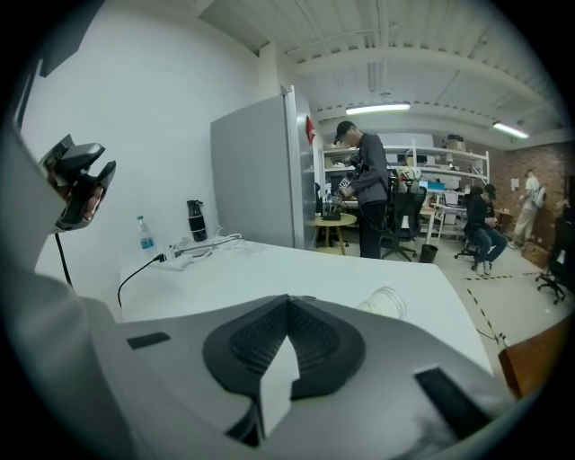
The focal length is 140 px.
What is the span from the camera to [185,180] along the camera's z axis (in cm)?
68.4

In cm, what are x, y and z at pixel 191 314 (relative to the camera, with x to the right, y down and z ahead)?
(-23.0, 20.8, 25.2)

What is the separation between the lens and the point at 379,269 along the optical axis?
0.37m

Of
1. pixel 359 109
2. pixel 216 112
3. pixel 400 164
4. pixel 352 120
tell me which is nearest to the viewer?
pixel 216 112

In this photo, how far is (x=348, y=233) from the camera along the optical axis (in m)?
2.88

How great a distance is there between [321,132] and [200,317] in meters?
4.02

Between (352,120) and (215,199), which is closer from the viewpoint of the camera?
(215,199)

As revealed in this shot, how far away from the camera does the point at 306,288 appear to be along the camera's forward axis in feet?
1.11

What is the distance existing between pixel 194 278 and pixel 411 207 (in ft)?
6.85

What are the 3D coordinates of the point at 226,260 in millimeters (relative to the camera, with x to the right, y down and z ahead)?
(-246, 136, 510)

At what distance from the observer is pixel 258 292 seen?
0.34 m

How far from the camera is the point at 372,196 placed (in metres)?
0.96

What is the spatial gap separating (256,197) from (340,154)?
3.05 meters

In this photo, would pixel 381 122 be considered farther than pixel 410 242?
Yes

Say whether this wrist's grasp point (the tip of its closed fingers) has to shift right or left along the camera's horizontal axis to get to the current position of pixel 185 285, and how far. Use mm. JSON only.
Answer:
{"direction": "left", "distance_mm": 319}

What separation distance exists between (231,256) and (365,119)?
13.146 ft

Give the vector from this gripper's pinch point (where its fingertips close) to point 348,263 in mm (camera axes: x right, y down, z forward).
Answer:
(213, 72, 330)

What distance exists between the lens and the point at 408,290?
26.5 centimetres

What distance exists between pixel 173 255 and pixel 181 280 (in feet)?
0.47

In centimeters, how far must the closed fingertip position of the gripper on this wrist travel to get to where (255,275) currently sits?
33.7

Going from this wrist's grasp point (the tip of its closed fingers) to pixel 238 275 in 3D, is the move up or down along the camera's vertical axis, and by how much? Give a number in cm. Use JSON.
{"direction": "down", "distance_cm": 10.4}

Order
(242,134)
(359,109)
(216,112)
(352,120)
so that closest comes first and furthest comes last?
(242,134)
(216,112)
(359,109)
(352,120)

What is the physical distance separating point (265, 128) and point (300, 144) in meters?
0.20

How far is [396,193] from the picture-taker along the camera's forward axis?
1.34m

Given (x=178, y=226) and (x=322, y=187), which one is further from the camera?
(x=322, y=187)

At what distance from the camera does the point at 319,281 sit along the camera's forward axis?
365 mm

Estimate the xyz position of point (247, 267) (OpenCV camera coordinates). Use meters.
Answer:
(-0.145, 0.143, 0.462)
